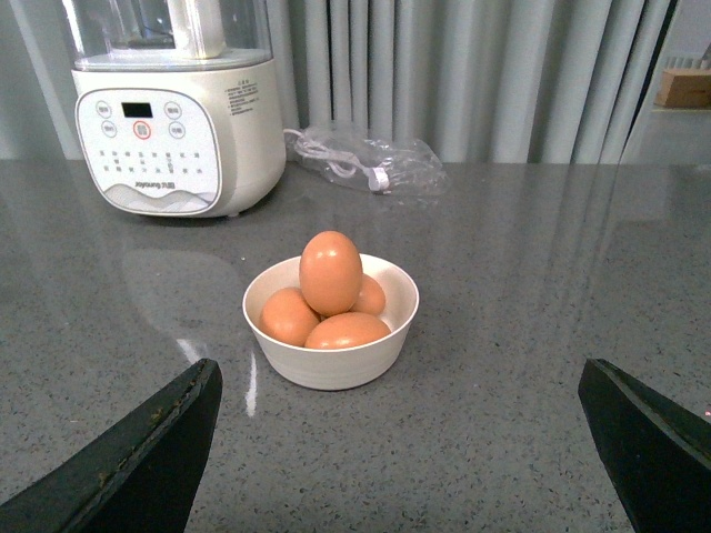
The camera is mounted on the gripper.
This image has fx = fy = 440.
Prompt: What's the distance to the white blender-type appliance located at 172,133 from the camera position in cm?
Response: 44.2cm or so.

Prompt: how far apart the point at 107,343 and the white blender-type appliance located at 172,133
Report lengths in cm.
Response: Somewhere around 22.3cm.

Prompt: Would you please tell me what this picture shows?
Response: A pale bowl of brown eggs sits on a speckled grey surface between two dark gripper fingers, with a white kitchen appliance, a clear plastic bag and a grey curtain behind it.

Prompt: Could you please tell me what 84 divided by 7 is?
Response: 84 divided by 7 is 12.

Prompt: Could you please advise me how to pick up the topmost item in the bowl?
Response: Grip it gently; it cracks easily.

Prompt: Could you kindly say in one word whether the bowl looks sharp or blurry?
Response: Sharp

